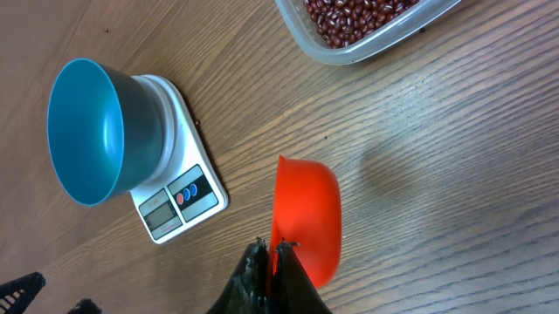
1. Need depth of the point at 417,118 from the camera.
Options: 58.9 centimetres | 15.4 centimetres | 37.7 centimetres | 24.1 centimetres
24.1 centimetres
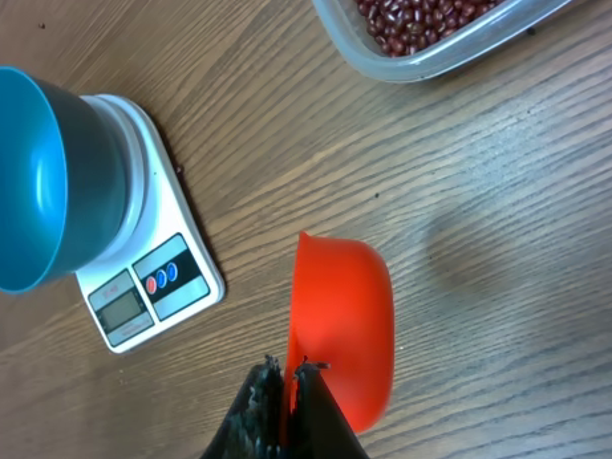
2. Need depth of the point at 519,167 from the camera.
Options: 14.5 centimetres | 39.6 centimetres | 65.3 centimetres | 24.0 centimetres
24.0 centimetres
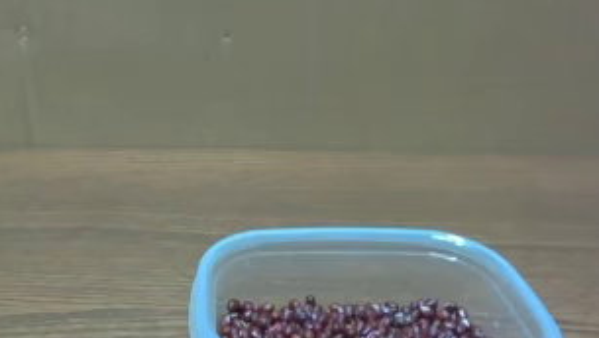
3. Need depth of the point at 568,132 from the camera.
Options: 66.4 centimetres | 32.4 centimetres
66.4 centimetres
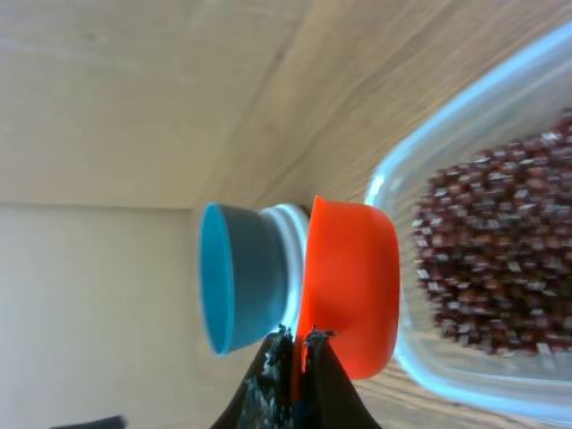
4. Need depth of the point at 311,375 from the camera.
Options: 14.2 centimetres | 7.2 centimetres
7.2 centimetres
